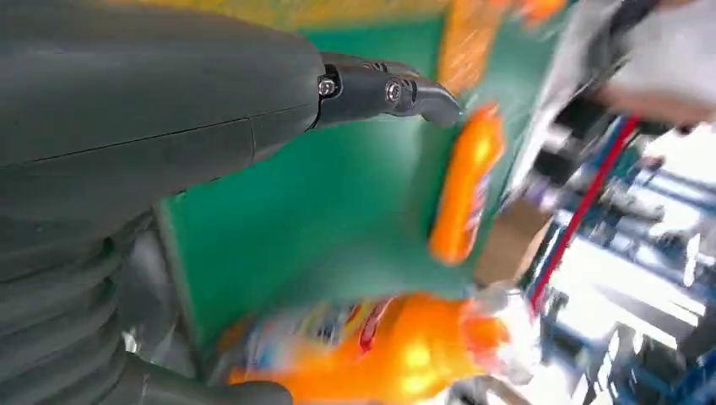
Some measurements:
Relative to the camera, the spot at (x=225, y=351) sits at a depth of 34.7 cm.
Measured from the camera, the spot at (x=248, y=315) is 37.4 cm away.
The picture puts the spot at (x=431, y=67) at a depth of 40.8 cm.
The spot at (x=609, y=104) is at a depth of 97.4 cm.
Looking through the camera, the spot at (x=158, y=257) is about 26.1 cm away.
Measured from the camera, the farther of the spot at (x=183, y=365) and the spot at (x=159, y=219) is the spot at (x=183, y=365).
